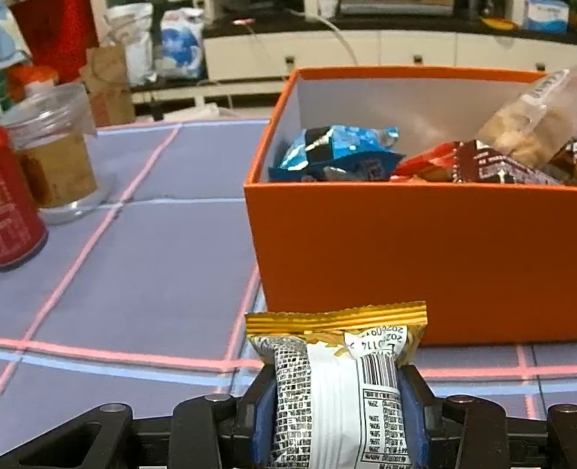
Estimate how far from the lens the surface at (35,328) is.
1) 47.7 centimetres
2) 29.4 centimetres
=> 2) 29.4 centimetres
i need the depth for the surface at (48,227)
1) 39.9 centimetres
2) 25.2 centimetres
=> 1) 39.9 centimetres
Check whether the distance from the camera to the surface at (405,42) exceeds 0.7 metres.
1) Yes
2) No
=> 1) Yes
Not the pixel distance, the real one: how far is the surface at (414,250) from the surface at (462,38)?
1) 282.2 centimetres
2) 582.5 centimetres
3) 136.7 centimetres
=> 3) 136.7 centimetres
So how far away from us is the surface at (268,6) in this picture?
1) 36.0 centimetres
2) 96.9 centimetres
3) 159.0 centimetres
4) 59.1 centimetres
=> 3) 159.0 centimetres
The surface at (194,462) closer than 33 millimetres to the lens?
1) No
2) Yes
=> 1) No
